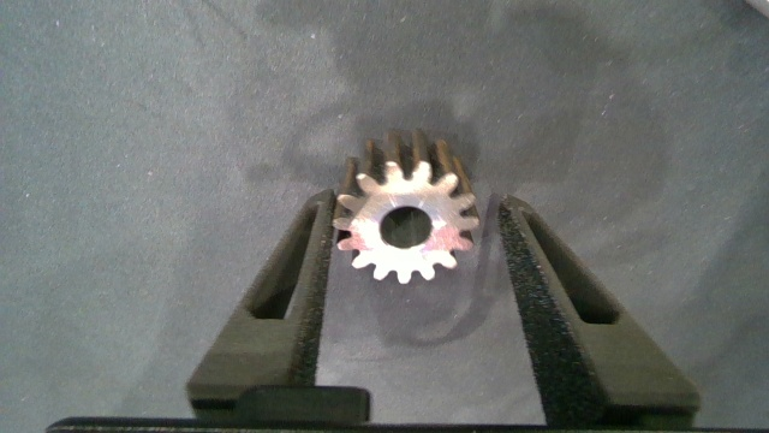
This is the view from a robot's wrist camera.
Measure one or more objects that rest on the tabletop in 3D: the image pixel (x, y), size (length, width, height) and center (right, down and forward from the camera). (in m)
silver metal gear: [413, 206], [0.041, 0.040, 0.023], [0.006, -0.005, 0.122] m

